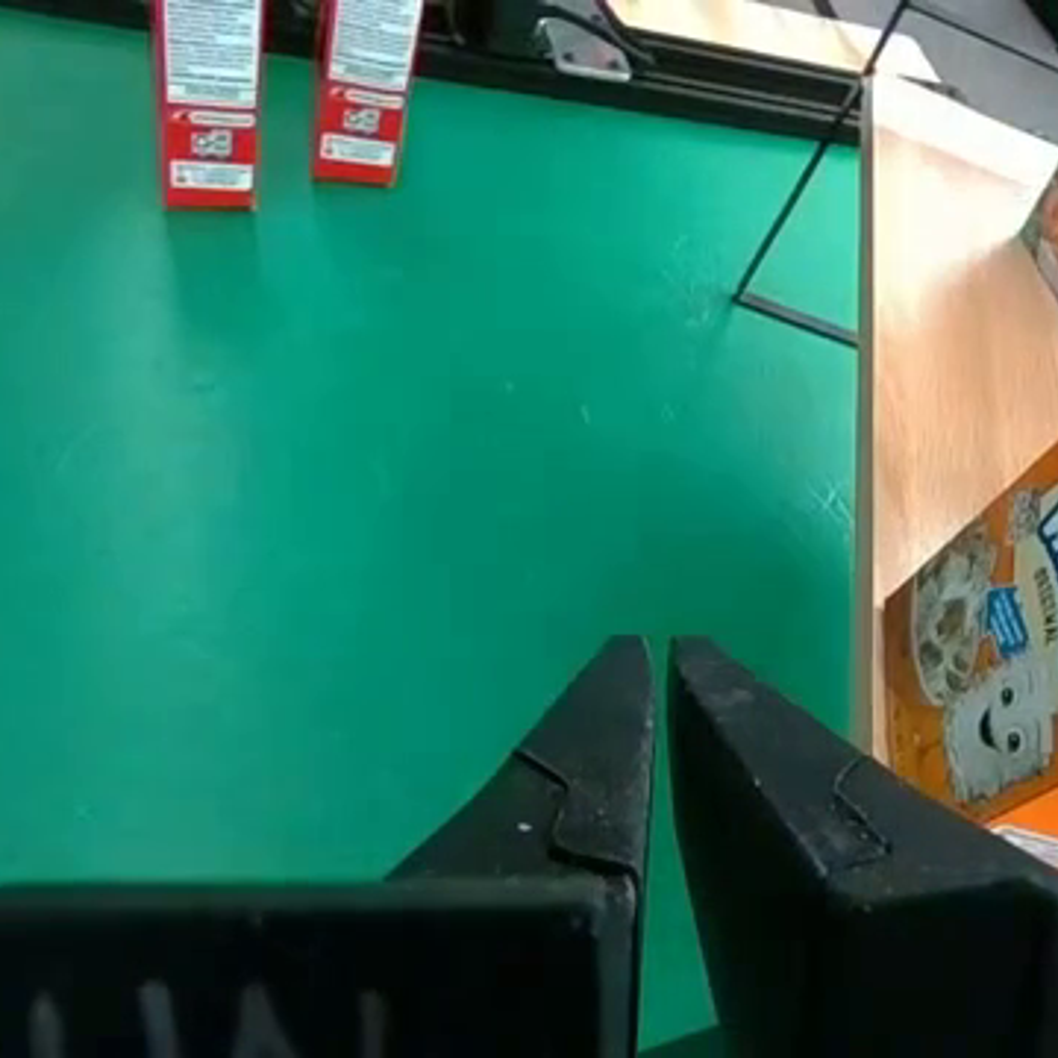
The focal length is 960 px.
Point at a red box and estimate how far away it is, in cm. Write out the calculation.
Location: (189, 54)
Opposite edges: (160, 104), (257, 104)
Size in pixels = 257 - 160 = 97 px
Actual size ≈ 4.1 cm
Depth = focal length × actual size / size in pixels = 960 × 4.1 / 97 = 40.6 cm
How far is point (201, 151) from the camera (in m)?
0.43
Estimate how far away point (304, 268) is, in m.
0.46
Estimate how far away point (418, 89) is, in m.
0.57
